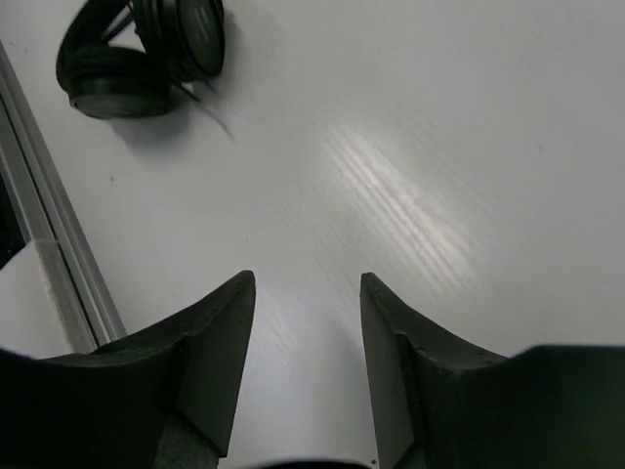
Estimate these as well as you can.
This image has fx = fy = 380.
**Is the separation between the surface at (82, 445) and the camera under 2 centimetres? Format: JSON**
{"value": false}

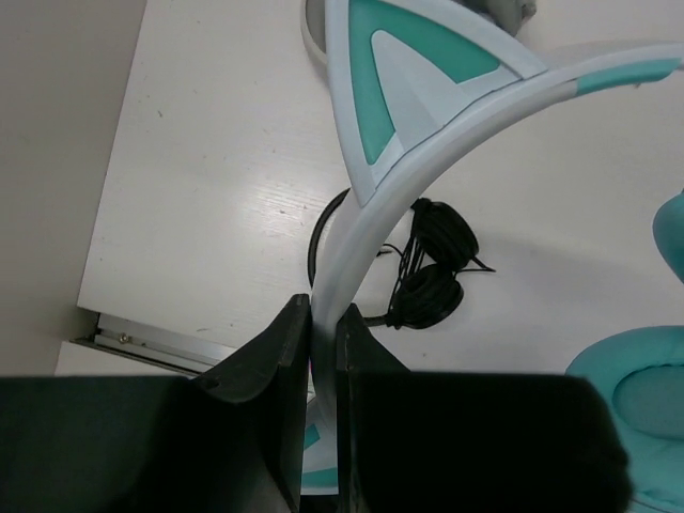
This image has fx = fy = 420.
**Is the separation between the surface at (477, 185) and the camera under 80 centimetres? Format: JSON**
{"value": true}

